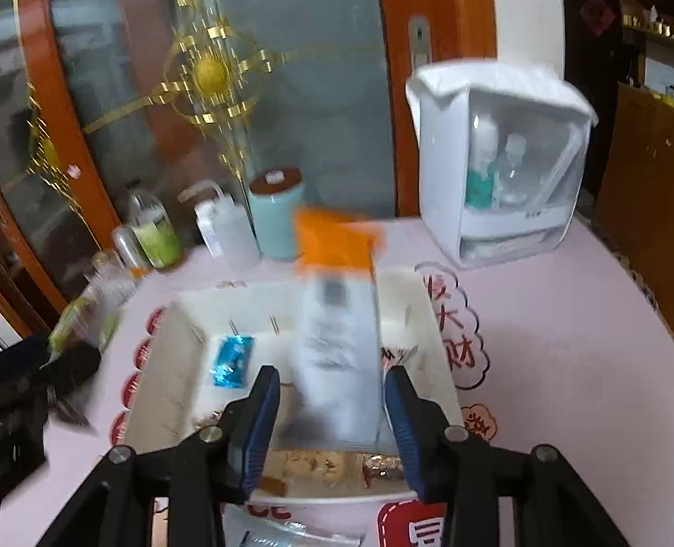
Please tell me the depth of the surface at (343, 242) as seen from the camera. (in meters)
~0.140 meters
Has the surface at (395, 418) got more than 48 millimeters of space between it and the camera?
Yes
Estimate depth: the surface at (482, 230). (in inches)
~15.4 inches
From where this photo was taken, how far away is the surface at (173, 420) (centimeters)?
~30.4 centimeters
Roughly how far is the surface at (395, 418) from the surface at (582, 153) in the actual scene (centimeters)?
~49.2 centimeters
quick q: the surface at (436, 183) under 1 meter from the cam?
Yes
